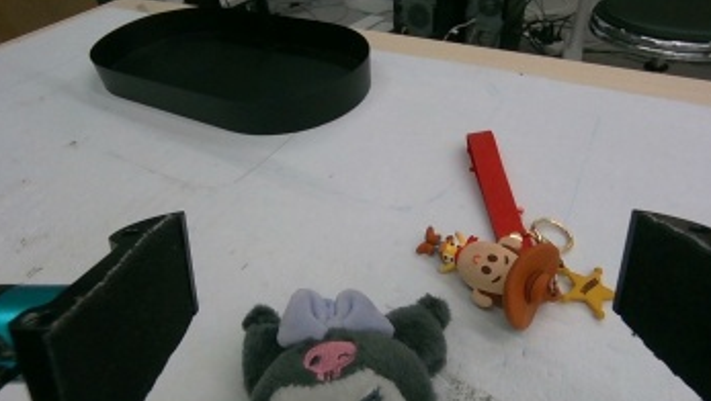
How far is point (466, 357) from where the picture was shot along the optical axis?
7.76 inches

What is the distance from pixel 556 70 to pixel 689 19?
28.52 inches

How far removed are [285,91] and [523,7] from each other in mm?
1659

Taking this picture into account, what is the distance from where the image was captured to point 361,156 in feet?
1.043

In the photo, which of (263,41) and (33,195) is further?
(263,41)

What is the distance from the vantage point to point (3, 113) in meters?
0.418

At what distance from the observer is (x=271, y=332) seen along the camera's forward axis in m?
0.179

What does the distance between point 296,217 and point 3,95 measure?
0.383 meters

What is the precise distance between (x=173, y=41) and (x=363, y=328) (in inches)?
18.23

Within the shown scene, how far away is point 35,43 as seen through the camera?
55.7cm

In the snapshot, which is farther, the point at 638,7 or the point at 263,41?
the point at 638,7

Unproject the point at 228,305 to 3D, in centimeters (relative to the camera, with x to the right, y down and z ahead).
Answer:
(-6.6, 5.5, 22.9)

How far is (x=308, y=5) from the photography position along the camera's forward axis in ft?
8.368

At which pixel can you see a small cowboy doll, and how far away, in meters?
(503,266), 0.202 meters

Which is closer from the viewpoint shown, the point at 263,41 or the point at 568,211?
the point at 568,211

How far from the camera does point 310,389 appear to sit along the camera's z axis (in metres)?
0.138

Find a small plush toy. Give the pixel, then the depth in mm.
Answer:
(343,395), 134 mm

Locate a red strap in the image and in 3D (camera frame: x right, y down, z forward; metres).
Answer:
(492, 185), at (0.082, -0.009, 0.266)

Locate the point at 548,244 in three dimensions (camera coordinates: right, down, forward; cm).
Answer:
(8.5, 1.9, 19.5)

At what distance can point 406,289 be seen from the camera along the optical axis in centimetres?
22.8
